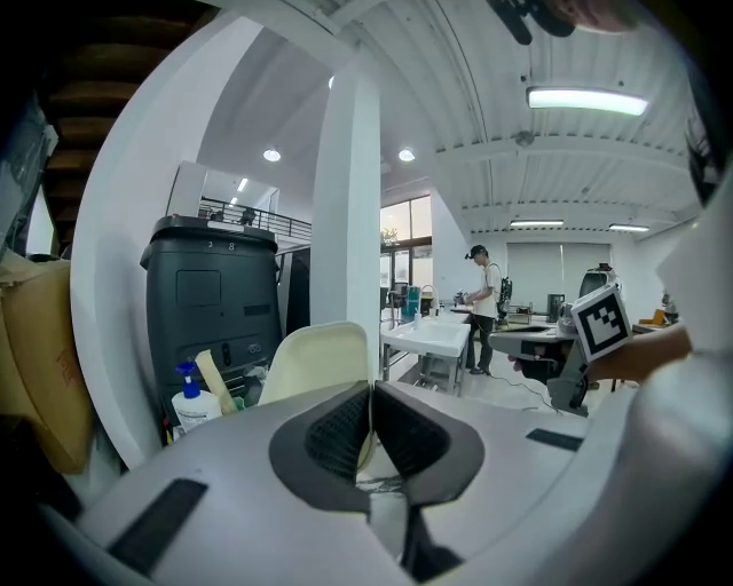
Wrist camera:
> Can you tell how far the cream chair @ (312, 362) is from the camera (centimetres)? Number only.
14.2
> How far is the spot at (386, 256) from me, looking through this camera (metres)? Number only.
6.189
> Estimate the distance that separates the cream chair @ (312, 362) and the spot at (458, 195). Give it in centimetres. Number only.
361.1
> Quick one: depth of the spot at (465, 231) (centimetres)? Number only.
418.9
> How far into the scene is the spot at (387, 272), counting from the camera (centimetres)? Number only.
619.3
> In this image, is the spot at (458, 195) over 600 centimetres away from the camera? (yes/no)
No
